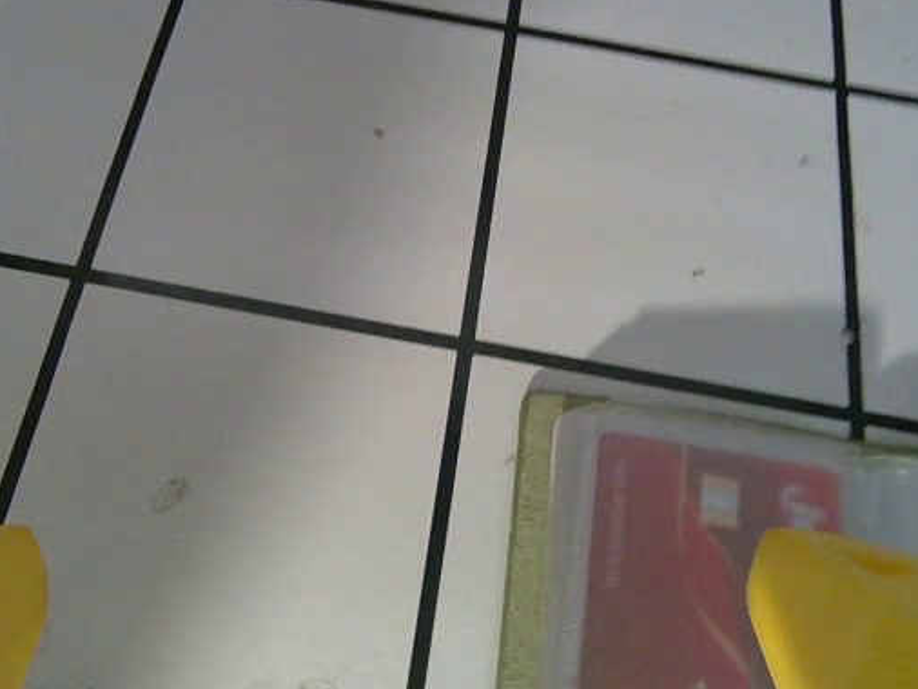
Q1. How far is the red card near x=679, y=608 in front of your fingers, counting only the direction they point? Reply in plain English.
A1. Projected onto the approach axis, the distance from the fingertips to the red card near x=679, y=608 comes to 3.9 centimetres.

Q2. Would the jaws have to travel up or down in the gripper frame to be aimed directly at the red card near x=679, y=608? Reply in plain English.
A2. For pointing at the red card near x=679, y=608, the required vertical shift in the end effector's frame is down.

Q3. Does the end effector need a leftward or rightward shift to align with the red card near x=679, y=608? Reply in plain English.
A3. Measured against the claw, the red card near x=679, y=608 lies right.

